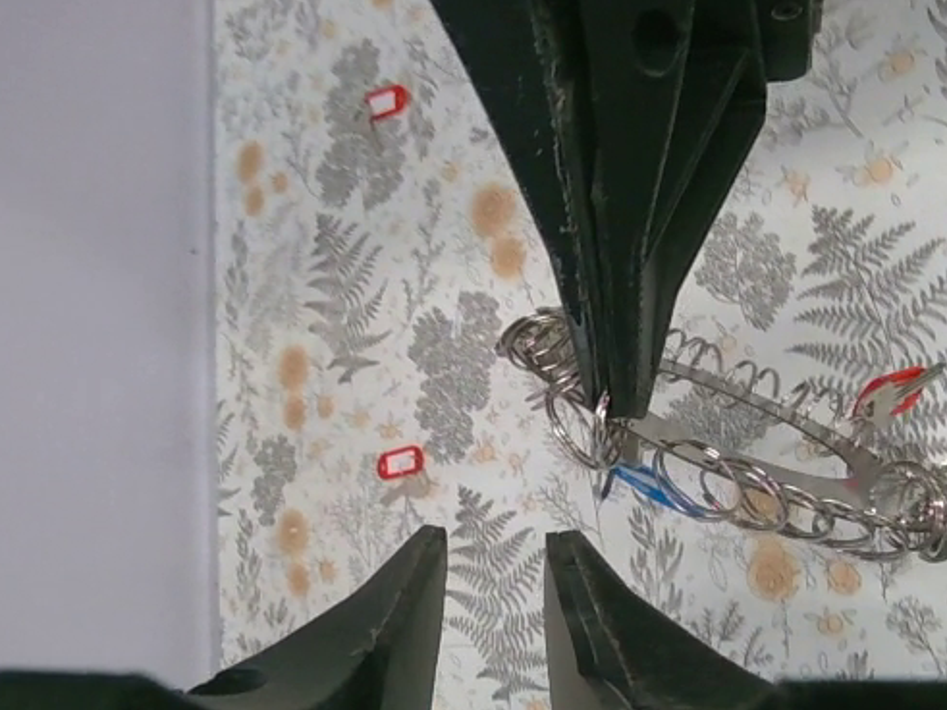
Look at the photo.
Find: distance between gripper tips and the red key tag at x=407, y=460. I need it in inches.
17.6
